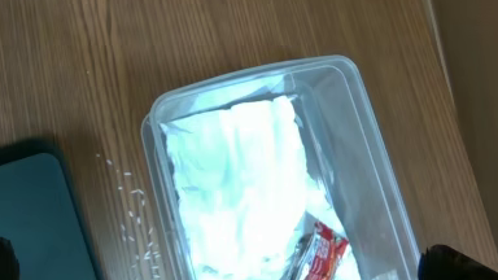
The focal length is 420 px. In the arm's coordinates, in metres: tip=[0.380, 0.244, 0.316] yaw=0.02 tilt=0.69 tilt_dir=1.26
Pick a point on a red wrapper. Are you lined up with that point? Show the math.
Red wrapper: pixel (320, 250)
Spot straight below the gripper: (129, 211)
Offset right in the image ~ 0.163 m
Offset up in the image ~ -0.032 m
Image right, in the arm's axes = (cos(yaw), sin(yaw)) = (cos(0.02), sin(0.02)) = (1.000, 0.020)
Image up, in the arm's axes = (-sin(yaw), cos(yaw)) = (-0.020, 1.000)
Move = offset right * image right + offset up * image up = 0.163 * (1.000, 0.020) + (-0.032) * (-0.020, 1.000) = (0.164, -0.029) m
Goal = tip + move = (0.380, 0.244) + (0.164, -0.029) = (0.544, 0.215) m
Length of the move = sqrt(0.164**2 + (-0.029)**2) = 0.167 m
Lined up (within 0.02 m)? 0.167 >= 0.02, so no
